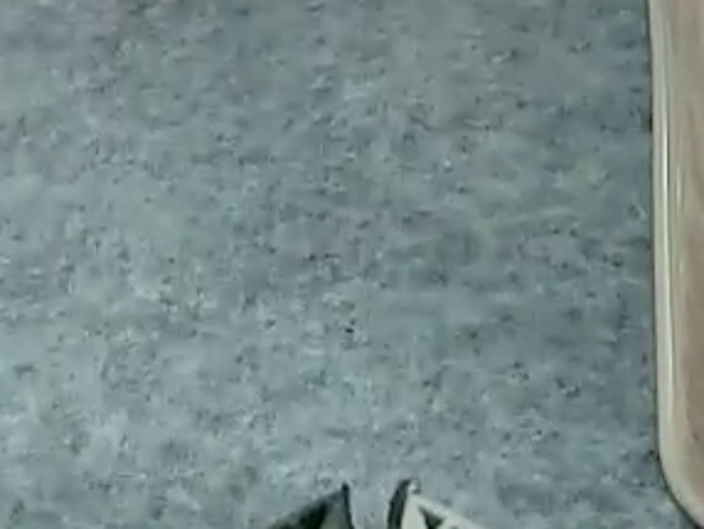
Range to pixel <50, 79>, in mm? 265
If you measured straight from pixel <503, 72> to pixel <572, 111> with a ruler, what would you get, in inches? 0.7
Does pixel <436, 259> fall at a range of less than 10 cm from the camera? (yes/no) No.
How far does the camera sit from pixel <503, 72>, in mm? 235
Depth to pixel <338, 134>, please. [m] 0.237
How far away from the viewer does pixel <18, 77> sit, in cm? 26.8
